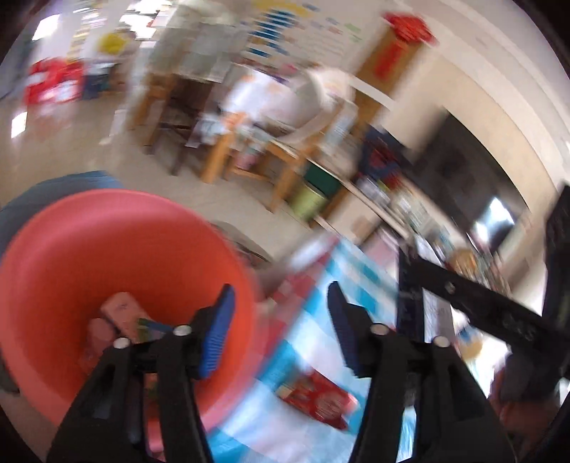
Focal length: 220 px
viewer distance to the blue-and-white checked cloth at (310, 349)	0.216 metres
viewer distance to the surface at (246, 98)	1.047 metres
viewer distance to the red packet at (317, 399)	0.148 metres
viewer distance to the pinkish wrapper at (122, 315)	0.216 metres
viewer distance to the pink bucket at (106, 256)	0.184 metres
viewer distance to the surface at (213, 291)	0.207 metres
